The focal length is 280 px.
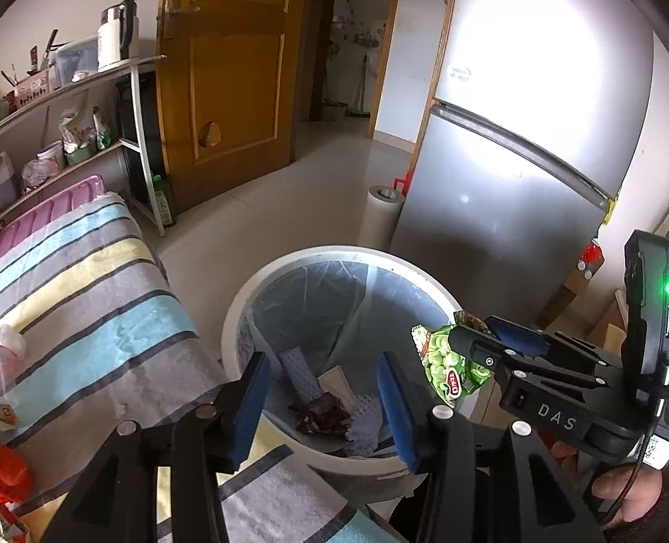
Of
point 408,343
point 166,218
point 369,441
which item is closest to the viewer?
point 369,441

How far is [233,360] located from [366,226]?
83.8 cm

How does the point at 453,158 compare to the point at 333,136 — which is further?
the point at 333,136

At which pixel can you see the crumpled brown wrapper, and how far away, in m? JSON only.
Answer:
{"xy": [322, 416], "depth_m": 0.309}

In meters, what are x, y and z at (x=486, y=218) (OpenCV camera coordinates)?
(0.359, -0.128, 0.581)

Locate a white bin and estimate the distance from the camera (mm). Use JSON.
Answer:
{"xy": [340, 250], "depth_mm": 320}

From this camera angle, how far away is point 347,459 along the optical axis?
0.158m

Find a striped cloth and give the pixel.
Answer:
(77,300)

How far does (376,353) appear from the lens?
0.365 metres

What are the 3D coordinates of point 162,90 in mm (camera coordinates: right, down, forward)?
(-632, -696, 732)

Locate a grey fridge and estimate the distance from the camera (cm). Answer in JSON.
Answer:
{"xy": [530, 155], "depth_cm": 44.5}

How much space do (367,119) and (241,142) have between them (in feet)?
7.845

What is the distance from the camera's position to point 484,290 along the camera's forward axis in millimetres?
674

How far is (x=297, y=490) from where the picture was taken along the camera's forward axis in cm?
11.1

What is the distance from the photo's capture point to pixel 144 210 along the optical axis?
3.365 ft

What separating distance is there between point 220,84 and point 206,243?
2.302ft

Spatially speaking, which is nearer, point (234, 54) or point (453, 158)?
point (453, 158)

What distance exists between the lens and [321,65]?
224.5 centimetres

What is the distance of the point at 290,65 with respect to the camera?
1141 mm

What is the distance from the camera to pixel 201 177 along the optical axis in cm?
112.2

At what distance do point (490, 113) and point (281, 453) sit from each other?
658 mm

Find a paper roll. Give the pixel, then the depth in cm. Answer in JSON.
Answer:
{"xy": [383, 218], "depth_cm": 92.4}
